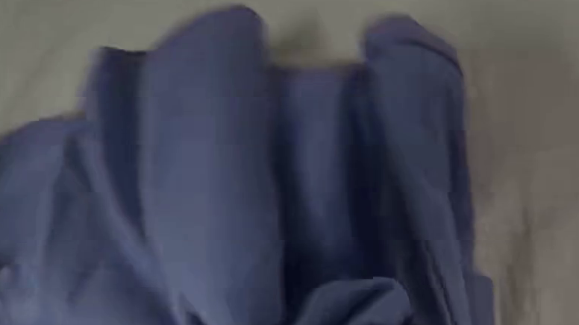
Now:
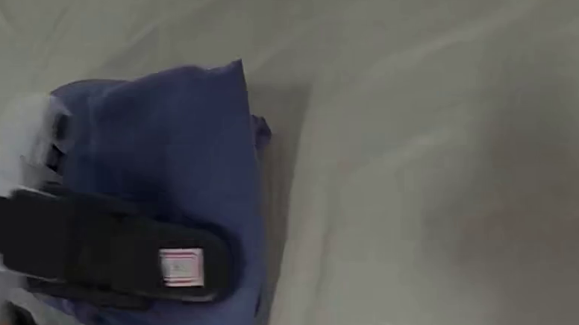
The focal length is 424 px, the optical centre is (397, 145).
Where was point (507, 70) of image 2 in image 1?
out of view
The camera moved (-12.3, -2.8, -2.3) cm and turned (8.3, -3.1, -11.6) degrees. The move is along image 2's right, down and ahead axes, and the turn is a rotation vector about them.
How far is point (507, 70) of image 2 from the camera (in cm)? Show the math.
Match in image 1: out of view, so can't triangulate
Depth by eye ≈ 25.6 cm
